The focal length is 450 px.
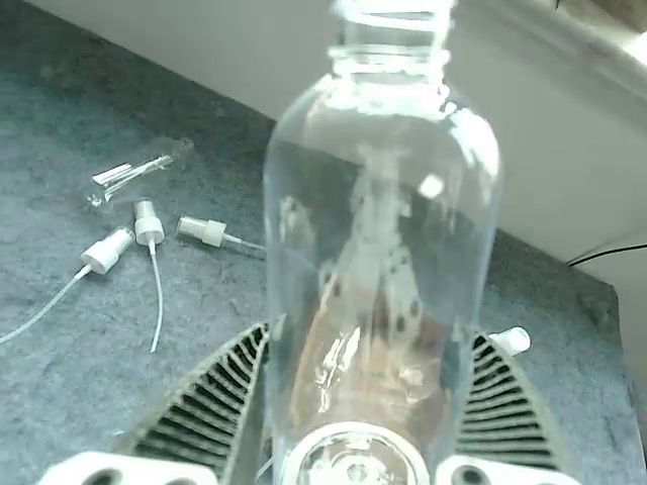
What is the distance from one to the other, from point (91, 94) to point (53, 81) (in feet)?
0.123

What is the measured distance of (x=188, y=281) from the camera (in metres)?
0.411

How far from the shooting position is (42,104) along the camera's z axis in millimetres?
449

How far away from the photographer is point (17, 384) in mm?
318

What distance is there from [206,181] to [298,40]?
17.6 cm

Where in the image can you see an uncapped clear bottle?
(379, 231)

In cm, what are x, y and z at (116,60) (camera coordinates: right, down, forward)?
(-24.8, -20.7, 51.7)

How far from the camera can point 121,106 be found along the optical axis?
0.486m

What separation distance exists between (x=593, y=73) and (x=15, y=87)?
0.557 metres

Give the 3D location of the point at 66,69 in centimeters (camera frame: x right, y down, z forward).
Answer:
(-28.6, -18.4, 48.3)

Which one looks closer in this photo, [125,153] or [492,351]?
[492,351]

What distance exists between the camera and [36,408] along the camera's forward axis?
315 millimetres

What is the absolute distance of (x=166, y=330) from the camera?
0.380 meters

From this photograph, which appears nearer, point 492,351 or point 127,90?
point 492,351

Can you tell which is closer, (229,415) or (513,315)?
(229,415)

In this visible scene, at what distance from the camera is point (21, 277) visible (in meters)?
0.357

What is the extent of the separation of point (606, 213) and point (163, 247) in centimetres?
50.9

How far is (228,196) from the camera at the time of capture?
479 mm
